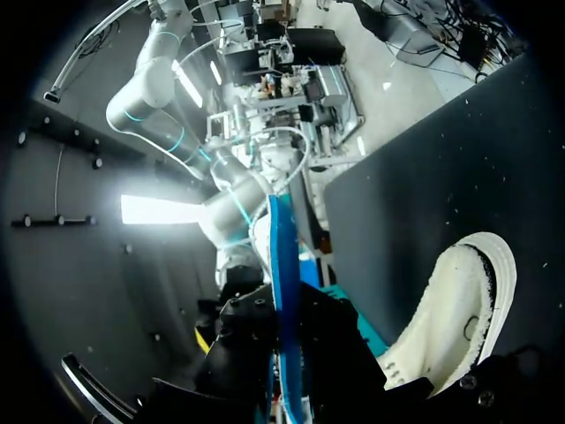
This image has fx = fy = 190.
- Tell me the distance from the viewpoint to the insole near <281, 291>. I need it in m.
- 0.084 m.
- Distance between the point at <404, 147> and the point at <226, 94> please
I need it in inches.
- 238.9 in.
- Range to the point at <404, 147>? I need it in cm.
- 18.9 cm.
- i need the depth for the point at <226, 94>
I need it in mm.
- 4603 mm.
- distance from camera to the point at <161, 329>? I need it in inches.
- 85.6 in.
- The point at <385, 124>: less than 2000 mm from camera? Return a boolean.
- True
